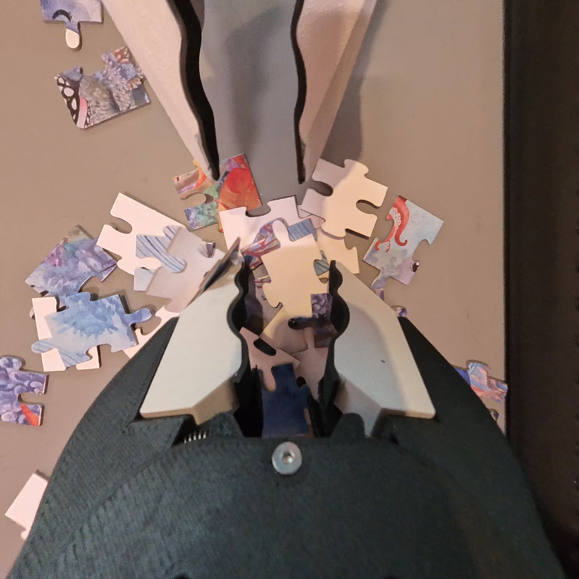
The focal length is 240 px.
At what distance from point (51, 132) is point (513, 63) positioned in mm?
282

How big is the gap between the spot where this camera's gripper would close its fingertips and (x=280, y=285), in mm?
15

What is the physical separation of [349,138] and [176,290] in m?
0.144

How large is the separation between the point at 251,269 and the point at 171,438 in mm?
108

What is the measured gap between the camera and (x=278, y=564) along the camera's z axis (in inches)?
1.47

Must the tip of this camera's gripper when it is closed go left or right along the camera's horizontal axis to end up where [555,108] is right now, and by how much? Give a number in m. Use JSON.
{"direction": "right", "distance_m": 0.148}

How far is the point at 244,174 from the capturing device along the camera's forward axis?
15.0cm

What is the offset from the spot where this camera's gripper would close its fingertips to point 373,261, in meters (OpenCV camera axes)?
(0.053, -0.002, 0.004)

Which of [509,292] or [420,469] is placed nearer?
[420,469]

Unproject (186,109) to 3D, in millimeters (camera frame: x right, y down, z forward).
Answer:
(-36, -64, 86)

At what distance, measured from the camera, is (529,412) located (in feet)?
0.497

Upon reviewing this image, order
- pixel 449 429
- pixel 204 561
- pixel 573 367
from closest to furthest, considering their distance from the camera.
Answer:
1. pixel 204 561
2. pixel 449 429
3. pixel 573 367

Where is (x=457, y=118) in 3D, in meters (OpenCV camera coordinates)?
(0.105, -0.107, 0.152)

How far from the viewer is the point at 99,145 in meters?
0.148

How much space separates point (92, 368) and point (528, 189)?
0.289 metres

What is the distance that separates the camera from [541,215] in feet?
0.464

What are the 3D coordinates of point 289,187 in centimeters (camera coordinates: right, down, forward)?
(0.0, -6.4, 15.3)

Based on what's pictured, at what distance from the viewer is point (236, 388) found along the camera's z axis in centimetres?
7.1

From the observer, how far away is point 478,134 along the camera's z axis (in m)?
0.153

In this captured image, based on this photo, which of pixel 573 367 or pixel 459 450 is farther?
pixel 573 367

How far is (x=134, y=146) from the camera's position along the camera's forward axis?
148 millimetres

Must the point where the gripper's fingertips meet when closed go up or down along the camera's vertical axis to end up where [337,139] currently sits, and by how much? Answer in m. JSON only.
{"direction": "up", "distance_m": 0.078}

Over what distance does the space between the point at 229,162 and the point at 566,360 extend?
232mm

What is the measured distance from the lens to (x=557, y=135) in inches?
5.34

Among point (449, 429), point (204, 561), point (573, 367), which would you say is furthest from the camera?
point (573, 367)

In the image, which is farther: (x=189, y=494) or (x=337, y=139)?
(x=337, y=139)
